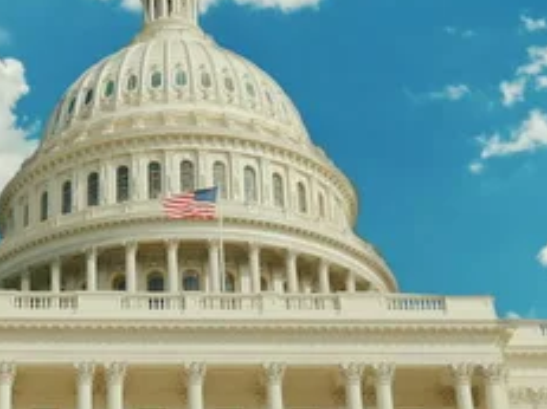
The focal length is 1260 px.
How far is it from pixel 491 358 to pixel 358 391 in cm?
644

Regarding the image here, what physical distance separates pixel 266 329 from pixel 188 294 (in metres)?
4.43

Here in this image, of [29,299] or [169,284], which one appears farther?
[169,284]

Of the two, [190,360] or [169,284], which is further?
[169,284]

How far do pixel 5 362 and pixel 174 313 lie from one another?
27.2ft

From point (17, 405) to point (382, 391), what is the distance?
17402mm

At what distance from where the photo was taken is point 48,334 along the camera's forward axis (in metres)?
58.4

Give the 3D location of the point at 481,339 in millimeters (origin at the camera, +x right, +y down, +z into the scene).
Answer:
(9718, 6375, 60843)

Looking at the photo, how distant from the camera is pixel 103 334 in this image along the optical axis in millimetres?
58659

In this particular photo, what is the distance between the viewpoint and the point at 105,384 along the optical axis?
194 feet

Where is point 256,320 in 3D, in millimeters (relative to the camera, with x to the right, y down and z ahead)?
(-797, 5474, 59540)

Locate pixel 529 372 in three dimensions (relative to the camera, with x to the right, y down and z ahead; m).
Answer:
(12.59, 8.37, 64.45)

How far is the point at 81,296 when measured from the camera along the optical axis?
5985cm

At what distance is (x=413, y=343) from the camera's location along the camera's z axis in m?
60.5

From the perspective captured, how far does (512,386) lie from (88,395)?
69.3ft

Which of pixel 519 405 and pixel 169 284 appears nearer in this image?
pixel 519 405

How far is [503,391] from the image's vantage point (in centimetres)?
6030

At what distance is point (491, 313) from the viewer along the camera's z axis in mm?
61872

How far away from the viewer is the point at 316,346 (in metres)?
59.8

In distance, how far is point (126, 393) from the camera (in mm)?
60564

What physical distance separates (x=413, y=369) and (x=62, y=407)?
663 inches
